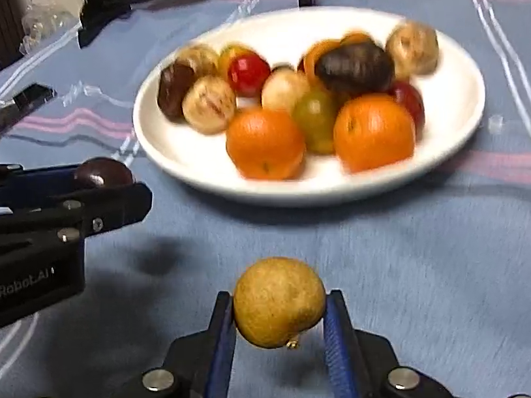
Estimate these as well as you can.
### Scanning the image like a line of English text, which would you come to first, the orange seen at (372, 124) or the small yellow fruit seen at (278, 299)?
the small yellow fruit

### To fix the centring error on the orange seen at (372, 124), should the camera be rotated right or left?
right

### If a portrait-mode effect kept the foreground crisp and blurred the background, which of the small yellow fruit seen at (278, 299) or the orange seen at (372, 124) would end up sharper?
the small yellow fruit

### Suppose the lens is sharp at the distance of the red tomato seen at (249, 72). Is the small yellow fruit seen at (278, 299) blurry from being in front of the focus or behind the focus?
in front of the focus

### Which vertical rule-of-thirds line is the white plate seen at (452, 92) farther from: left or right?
left

